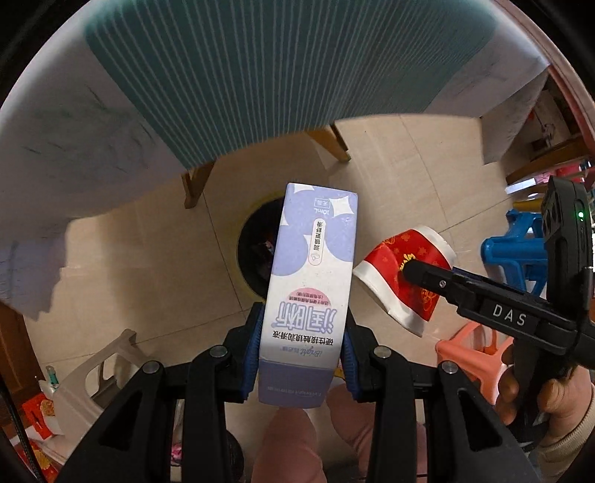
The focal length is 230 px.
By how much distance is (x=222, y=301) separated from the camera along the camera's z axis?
650 millimetres

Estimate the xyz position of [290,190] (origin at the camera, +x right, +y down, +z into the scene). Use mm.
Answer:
(-3, -28, 104)

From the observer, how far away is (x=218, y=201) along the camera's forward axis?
2.145 ft

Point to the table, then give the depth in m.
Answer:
(260, 74), 0.091 m

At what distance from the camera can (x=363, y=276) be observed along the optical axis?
0.160 m

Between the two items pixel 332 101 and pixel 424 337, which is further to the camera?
pixel 424 337

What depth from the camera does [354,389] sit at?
0.220ft

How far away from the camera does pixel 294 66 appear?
0.092 meters

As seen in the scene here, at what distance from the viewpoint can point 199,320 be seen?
64.2 centimetres

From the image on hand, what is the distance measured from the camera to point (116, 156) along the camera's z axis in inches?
3.77

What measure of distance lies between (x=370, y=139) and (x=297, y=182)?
305mm

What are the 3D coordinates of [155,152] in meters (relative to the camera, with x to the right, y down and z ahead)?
(-0.089, -0.063, 0.115)

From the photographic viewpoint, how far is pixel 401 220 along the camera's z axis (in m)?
0.682

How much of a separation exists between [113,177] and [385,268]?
0.202 meters

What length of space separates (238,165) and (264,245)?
0.305 m

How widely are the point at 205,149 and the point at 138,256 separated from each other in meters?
0.679

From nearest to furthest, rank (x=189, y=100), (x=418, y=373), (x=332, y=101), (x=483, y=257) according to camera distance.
(x=418, y=373)
(x=189, y=100)
(x=332, y=101)
(x=483, y=257)

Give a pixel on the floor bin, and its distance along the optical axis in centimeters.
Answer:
(257, 253), 51.2 centimeters
